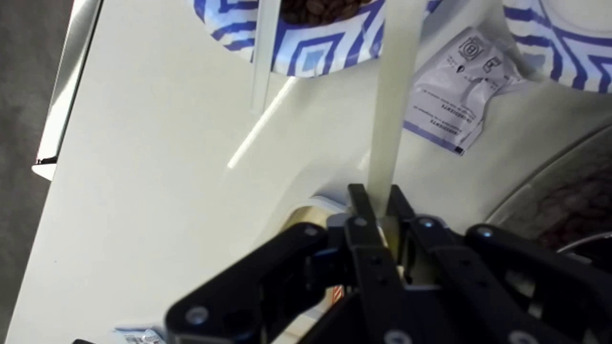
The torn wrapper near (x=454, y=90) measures 71 mm across.
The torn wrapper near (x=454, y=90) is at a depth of 220 mm.
